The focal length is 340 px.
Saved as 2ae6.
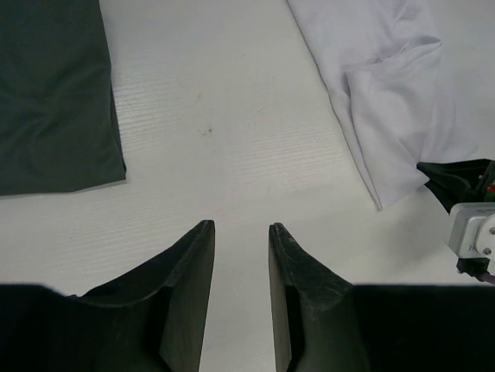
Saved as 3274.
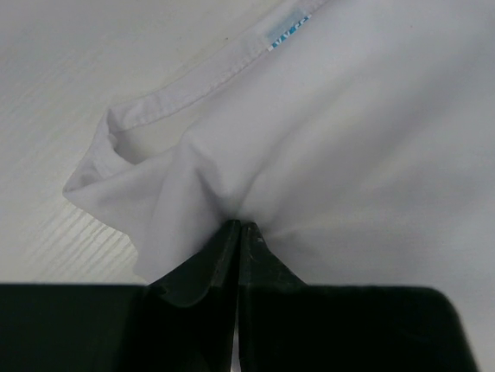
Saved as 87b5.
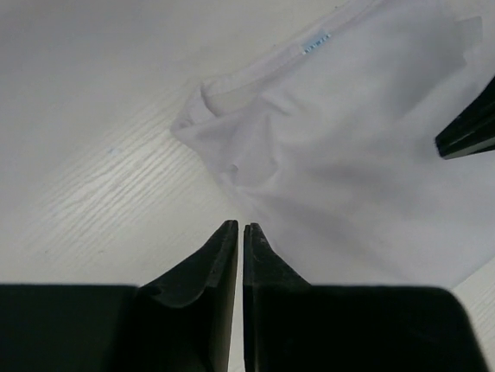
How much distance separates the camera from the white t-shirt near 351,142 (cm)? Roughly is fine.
24

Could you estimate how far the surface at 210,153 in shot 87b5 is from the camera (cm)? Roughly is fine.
24

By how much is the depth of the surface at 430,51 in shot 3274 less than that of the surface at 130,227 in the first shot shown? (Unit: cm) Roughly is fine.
18

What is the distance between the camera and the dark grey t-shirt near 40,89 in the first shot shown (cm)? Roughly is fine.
27

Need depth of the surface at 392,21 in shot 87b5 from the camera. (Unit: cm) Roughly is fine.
25

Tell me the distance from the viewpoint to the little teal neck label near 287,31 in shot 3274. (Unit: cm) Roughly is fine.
15

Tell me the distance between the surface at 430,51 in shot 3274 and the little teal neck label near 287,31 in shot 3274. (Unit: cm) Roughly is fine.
6

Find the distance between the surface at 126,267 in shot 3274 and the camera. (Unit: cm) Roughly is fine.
16

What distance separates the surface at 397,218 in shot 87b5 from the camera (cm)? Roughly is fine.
25

